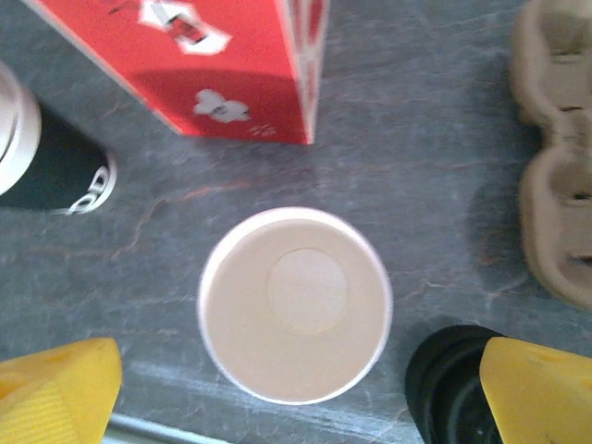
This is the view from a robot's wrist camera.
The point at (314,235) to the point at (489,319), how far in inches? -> Approx. 6.7 inches.
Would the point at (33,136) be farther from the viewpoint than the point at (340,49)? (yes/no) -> No.
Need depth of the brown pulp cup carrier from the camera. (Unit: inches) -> Approx. 8.8 inches.
